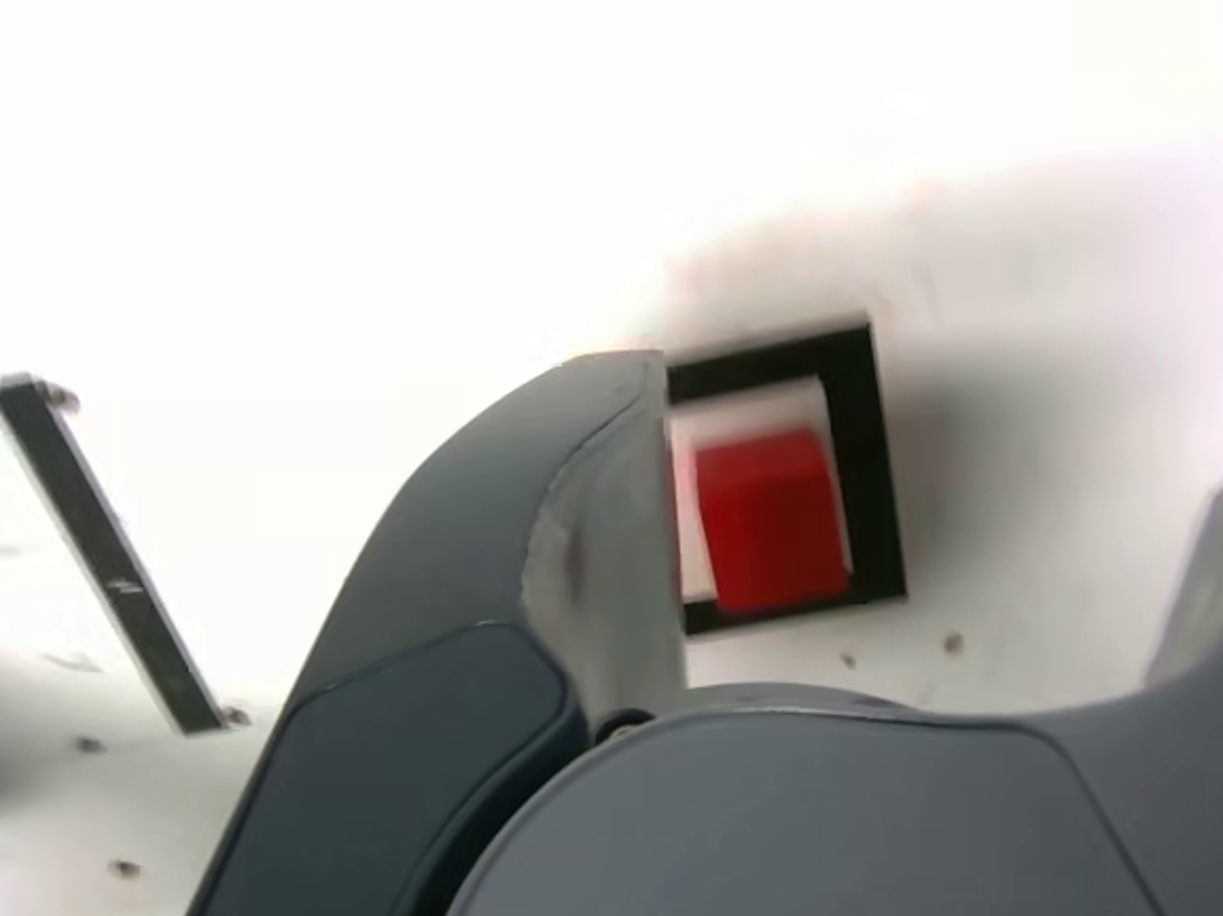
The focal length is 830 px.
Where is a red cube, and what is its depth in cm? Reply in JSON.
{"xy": [768, 520], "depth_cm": 25.1}
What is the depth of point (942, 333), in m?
0.259
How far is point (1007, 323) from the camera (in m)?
0.258
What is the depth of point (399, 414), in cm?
27.2
